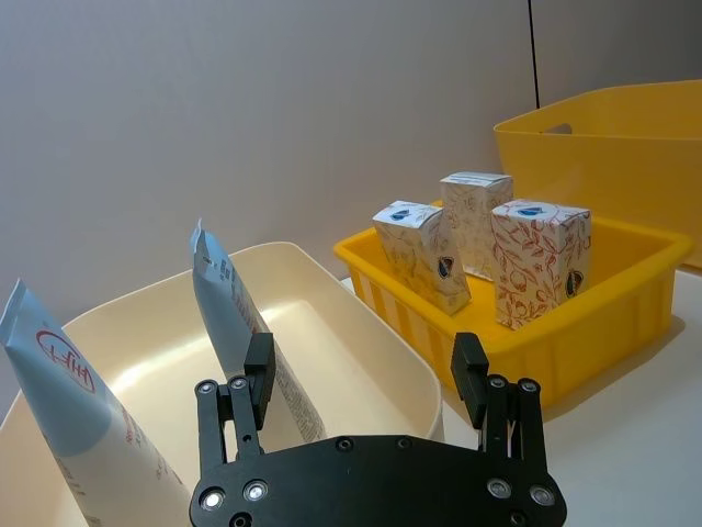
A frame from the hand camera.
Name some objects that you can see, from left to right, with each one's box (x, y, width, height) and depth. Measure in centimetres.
- cream plastic bin: [0, 243, 443, 284], 45.4 cm
- light blue tube: [0, 281, 112, 176], 17.9 cm
- light blue tube: [191, 221, 77, 158], 20.8 cm
- yellow plastic basket: [335, 217, 356, 188], 27.1 cm
- small patterned box: [373, 201, 98, 113], 35.5 cm
- small patterned box: [441, 172, 72, 108], 40.8 cm
- small patterned box: [491, 200, 100, 129], 29.8 cm
- large yellow plastic bin: [495, 80, 207, 187], 36.9 cm

